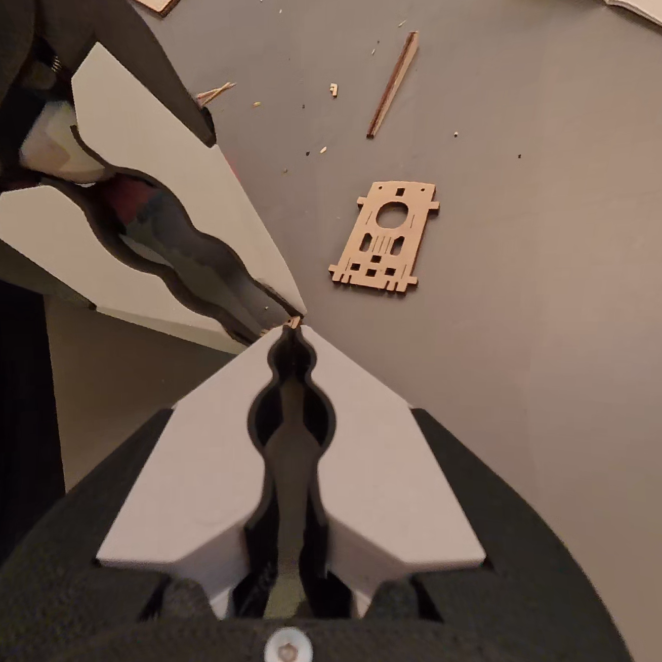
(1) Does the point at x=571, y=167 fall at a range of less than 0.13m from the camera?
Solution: no
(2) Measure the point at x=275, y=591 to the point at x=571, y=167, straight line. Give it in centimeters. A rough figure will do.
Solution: approx. 19cm
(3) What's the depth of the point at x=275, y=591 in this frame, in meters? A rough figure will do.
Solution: approx. 0.13m
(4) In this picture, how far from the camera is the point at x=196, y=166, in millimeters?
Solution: approx. 133mm
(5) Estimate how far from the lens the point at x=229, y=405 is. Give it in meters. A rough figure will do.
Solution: approx. 0.09m
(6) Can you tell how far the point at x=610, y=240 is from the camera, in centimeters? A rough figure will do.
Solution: approx. 15cm
